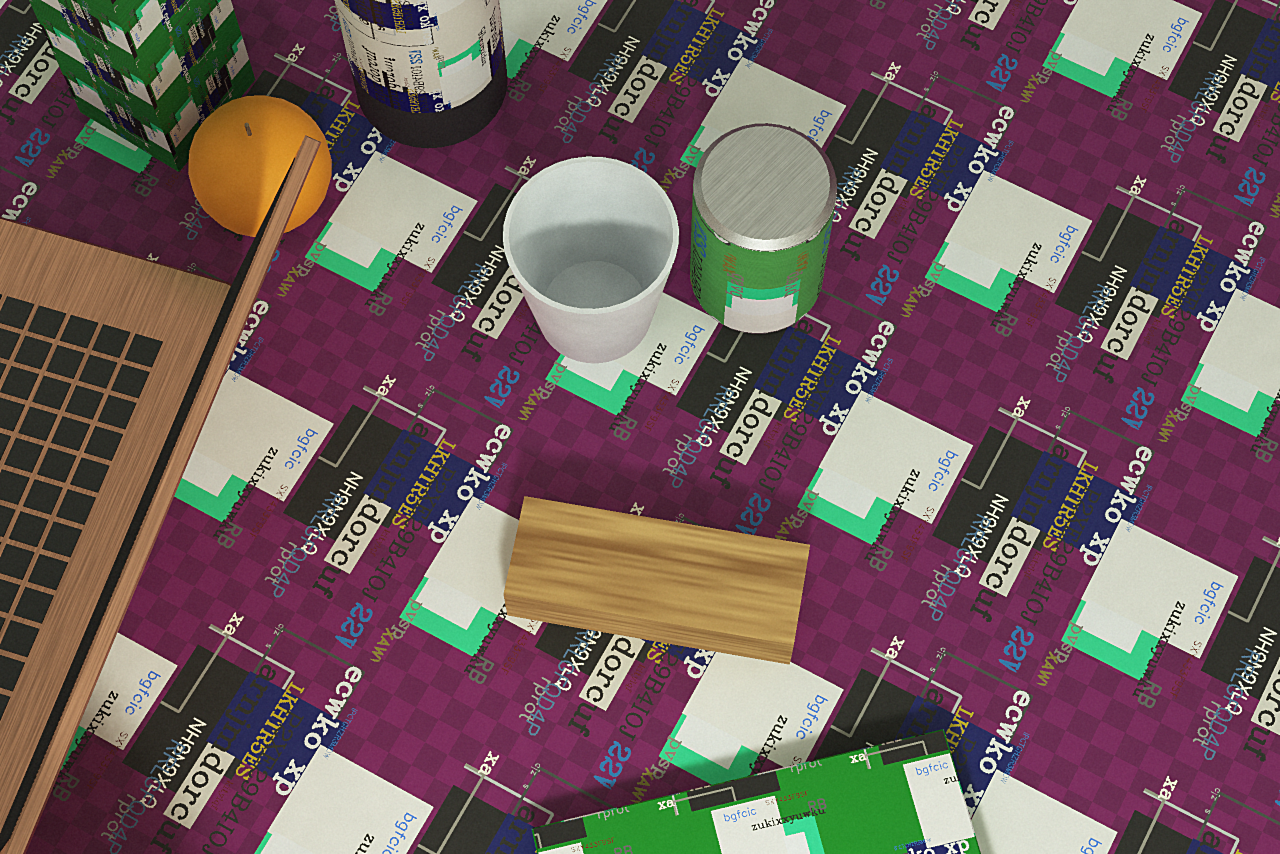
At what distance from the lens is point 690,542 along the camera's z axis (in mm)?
1173

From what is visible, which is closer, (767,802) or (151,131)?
(767,802)

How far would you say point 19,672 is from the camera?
1.17 metres

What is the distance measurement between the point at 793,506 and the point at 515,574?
158 millimetres

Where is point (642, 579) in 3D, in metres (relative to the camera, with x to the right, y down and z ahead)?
(0.001, 0.078, 1.166)

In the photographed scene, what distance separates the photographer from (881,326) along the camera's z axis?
49.56 inches

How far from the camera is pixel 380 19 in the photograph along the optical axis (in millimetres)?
1180

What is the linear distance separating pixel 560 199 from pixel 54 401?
0.29m

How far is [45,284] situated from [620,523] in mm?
352

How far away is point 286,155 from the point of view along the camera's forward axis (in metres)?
1.23

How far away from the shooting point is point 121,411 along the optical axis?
1.23m

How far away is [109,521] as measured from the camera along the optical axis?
120.4 centimetres

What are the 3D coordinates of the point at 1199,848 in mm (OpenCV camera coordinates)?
(282, 213, 1149)

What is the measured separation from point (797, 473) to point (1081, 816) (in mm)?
233

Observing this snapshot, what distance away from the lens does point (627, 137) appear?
1.30m

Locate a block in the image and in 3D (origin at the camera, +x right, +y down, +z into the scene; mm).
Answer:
(656, 580), at (8, 79, 1166)

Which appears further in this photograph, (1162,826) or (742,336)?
(742,336)

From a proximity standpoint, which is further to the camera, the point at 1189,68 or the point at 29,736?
the point at 1189,68
